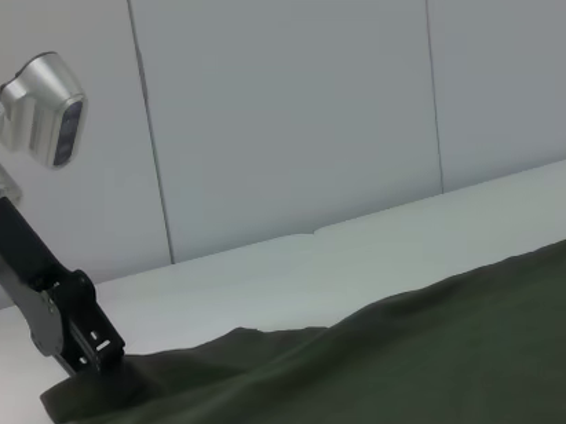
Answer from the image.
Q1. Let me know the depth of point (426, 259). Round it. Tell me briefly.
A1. It's about 31 in away.

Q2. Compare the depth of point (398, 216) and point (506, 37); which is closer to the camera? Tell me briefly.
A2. Point (398, 216) is the nearer one.

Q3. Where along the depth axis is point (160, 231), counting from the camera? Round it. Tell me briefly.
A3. About 36 in from the camera.

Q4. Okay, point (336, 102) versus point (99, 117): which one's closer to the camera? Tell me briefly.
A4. Point (99, 117).

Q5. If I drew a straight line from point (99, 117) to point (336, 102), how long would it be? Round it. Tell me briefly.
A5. Somewhere around 11 in.

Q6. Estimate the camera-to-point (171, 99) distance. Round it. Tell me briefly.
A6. Around 35 in.

